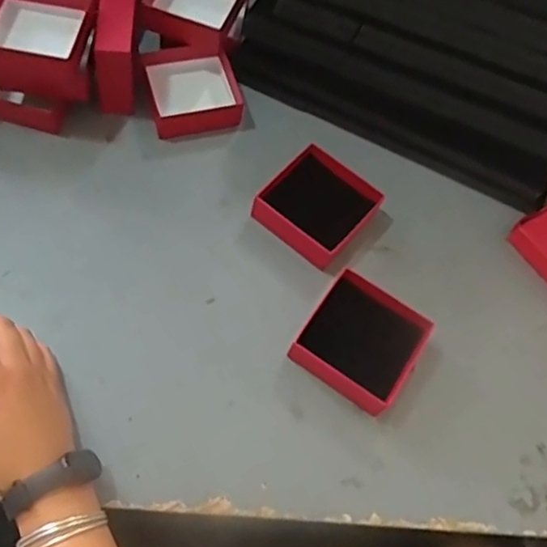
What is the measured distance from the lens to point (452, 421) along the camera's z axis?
53.4 centimetres

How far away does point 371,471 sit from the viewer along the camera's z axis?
0.501 metres

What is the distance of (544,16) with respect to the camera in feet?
1.862

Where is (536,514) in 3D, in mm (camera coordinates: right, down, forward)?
(199, 184, 510)

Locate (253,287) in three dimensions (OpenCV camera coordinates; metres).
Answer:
(-0.020, 0.012, 0.562)

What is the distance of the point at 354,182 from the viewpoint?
588 millimetres

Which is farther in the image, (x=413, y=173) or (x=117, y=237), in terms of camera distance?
(x=413, y=173)

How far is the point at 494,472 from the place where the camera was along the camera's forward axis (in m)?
0.521

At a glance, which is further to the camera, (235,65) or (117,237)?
(235,65)

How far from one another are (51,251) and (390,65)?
0.392 meters

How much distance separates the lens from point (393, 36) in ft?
2.054

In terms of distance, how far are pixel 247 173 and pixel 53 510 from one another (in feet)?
1.170

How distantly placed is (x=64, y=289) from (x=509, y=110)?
18.46 inches

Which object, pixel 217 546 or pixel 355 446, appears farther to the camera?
pixel 217 546

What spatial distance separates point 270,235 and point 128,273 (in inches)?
5.65

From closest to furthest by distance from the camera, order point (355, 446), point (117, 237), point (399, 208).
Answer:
point (355, 446) → point (117, 237) → point (399, 208)

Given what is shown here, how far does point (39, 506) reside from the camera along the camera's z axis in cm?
39.5

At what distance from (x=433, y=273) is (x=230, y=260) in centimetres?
19.4

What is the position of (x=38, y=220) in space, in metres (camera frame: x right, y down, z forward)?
(-0.222, -0.051, 0.548)

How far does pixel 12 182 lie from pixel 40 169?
1.16 inches

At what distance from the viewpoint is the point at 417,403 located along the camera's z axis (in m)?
0.534

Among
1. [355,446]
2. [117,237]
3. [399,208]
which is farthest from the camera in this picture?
[399,208]

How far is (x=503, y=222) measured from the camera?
63.4cm
